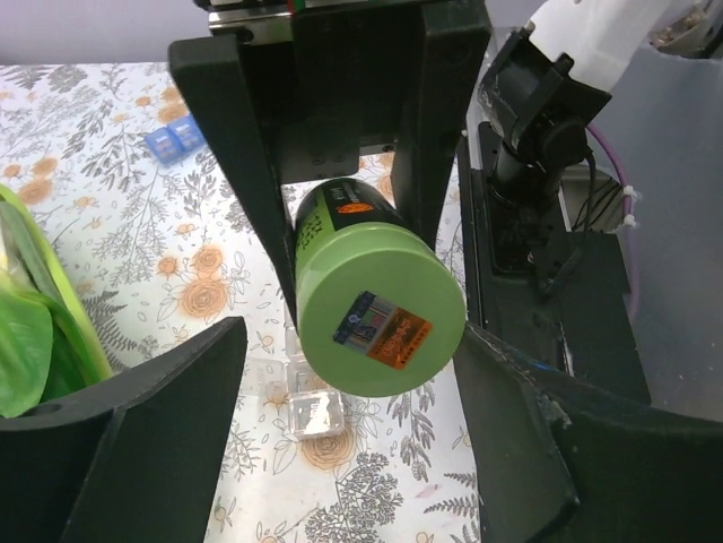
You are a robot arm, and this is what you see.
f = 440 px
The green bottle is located 0.03 m from the end effector's fingertips.
